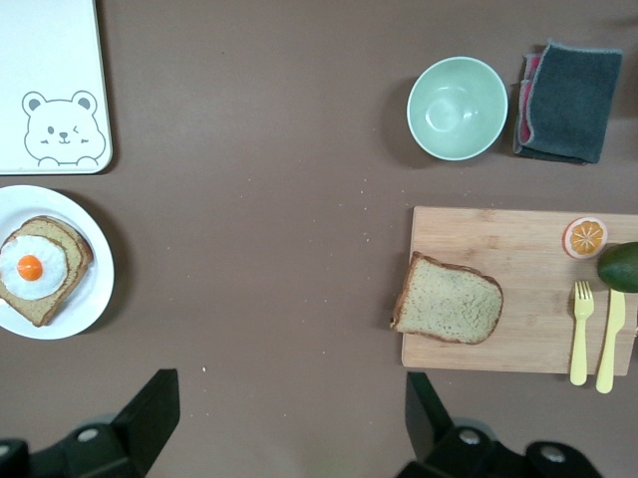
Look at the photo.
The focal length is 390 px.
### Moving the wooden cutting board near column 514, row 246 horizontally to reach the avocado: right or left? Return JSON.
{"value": "right"}

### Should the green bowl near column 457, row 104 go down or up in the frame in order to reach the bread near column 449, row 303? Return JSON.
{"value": "down"}

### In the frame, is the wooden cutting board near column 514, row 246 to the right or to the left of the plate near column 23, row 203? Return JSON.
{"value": "right"}

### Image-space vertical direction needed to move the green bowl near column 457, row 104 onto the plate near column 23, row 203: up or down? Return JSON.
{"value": "down"}

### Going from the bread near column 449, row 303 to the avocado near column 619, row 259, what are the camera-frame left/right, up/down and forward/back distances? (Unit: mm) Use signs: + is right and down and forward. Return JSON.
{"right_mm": 204, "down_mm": -63, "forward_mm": -46}

